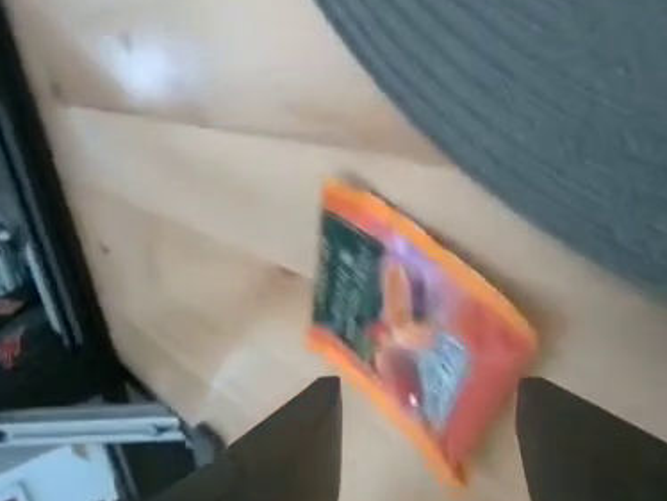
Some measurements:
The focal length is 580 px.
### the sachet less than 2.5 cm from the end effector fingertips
No.

